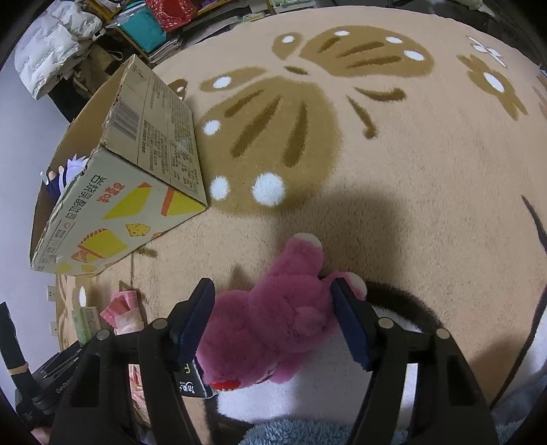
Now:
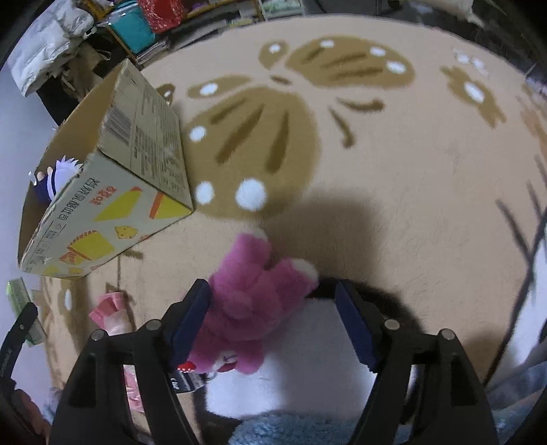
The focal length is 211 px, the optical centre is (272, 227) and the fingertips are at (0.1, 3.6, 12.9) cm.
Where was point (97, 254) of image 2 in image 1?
[109, 252]
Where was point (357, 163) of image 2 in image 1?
[380, 154]
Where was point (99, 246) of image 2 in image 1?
[111, 244]
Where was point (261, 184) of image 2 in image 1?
[279, 178]
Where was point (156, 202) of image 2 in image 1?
[167, 198]
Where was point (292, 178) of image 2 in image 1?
[312, 171]
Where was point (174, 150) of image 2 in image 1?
[187, 145]
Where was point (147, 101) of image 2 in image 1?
[157, 95]
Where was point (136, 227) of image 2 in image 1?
[148, 224]
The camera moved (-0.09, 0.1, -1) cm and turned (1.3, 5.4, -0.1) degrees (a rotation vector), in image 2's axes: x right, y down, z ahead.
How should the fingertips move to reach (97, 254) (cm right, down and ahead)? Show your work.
Same point in image 1: (109, 252)
Lens distortion: too large to triangulate
Depth ≈ 16.7 cm
Right of the camera ≈ -18.9 cm
Down from the camera ≈ 2.9 cm
From the fingertips = (right, down, depth) − fingertips = (-18.9, 2.9, 16.7) − (0.1, 3.6, 12.9) = (-19.0, -0.7, 3.8) cm
Between the fingers? no
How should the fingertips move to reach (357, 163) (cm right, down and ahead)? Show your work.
Same point in image 1: (380, 154)
Lens distortion: too large to triangulate
Depth ≈ 16.0 cm
Right of the camera ≈ 7.0 cm
Down from the camera ≈ -5.3 cm
From the fingertips = (right, down, depth) − fingertips = (7.0, -5.3, 16.0) − (0.1, 3.6, 12.9) = (6.9, -8.9, 3.1) cm
Between the fingers? no
